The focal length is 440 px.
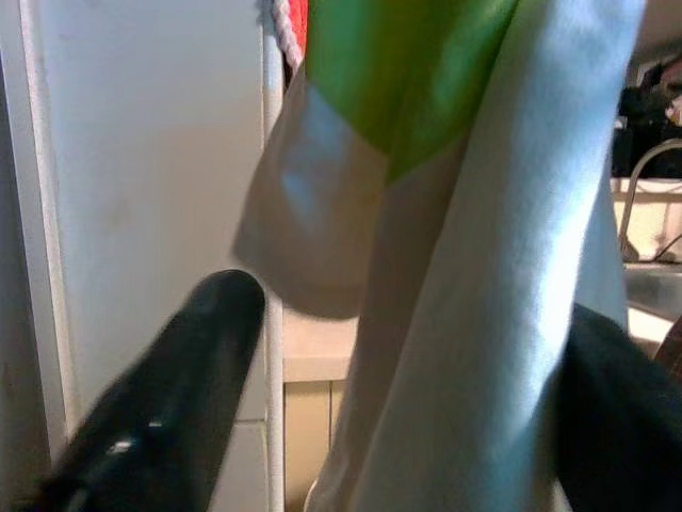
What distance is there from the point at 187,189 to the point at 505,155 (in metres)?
0.251

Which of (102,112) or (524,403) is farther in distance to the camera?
(102,112)

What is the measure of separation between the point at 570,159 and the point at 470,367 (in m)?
0.035

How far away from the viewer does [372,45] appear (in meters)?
0.088

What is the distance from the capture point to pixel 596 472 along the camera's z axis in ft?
0.209

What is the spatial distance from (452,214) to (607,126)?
0.028 m

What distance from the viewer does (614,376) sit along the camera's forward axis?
6.3 cm

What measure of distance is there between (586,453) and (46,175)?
0.299 meters

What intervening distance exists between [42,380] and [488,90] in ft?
1.094

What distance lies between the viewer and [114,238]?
0.916ft

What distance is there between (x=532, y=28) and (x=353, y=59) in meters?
0.037

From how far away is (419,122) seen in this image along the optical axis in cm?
7.9

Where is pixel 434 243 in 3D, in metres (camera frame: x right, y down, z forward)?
(0.017, -0.002, 0.080)

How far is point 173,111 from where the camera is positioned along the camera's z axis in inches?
10.50

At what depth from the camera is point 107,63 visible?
252 mm

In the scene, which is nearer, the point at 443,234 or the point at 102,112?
the point at 443,234

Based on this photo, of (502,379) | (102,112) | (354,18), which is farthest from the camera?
(102,112)

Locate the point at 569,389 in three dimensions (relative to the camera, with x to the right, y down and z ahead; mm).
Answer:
(36, 21, 68)

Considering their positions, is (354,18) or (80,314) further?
(80,314)

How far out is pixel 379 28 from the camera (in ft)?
0.282

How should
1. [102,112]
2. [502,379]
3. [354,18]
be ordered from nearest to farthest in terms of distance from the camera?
[502,379] < [354,18] < [102,112]

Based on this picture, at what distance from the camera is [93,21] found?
0.246 metres

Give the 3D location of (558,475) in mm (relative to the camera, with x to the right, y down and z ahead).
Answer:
(35, 36, 70)
